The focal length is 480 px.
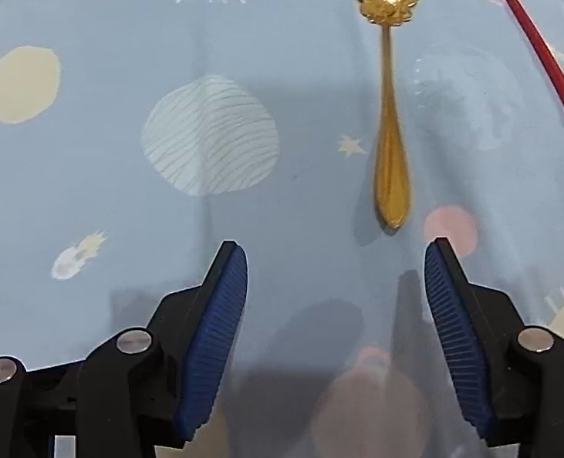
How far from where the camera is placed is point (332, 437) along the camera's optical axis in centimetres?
12.7

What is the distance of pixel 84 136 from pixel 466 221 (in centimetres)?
13.6

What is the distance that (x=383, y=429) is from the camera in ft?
0.422

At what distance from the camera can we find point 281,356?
0.136m

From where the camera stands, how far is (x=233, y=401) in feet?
0.427

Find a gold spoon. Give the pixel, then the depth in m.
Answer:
[389, 95], 0.172 m

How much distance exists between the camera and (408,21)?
186 mm

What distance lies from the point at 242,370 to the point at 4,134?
0.391ft

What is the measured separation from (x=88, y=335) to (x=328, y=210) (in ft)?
0.281

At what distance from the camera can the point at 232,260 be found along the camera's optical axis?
11.8 centimetres

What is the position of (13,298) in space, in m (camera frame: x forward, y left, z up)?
(0.134, 0.085, -0.026)

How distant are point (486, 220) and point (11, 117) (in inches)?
7.01

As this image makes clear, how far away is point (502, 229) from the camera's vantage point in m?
0.153

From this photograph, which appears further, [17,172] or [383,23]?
[383,23]

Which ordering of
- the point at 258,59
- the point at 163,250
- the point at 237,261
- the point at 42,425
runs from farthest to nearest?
the point at 258,59, the point at 163,250, the point at 237,261, the point at 42,425

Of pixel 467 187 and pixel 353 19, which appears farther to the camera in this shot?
pixel 353 19

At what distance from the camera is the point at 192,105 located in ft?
0.541

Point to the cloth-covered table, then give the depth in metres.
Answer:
(23, 56), 0.167 metres

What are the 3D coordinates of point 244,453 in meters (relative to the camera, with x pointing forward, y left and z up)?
(0.125, 0.012, -0.065)
